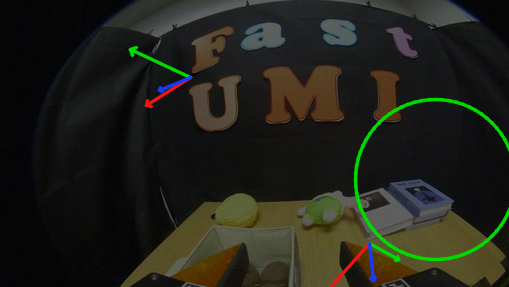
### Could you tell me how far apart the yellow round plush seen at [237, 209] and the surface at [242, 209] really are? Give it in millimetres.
16mm

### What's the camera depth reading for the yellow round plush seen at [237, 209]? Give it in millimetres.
562mm

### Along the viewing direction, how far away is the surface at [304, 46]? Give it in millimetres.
743mm

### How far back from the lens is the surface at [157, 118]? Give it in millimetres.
981mm

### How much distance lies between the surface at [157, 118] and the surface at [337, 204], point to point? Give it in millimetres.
1062mm

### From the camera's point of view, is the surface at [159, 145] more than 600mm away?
yes

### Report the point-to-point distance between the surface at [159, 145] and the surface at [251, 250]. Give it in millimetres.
896mm

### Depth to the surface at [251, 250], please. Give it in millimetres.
338mm

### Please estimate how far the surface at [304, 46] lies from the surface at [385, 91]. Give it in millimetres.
458mm

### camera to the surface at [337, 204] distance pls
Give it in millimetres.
471mm

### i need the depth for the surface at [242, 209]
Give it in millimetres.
566mm

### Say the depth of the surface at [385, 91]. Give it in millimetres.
659mm

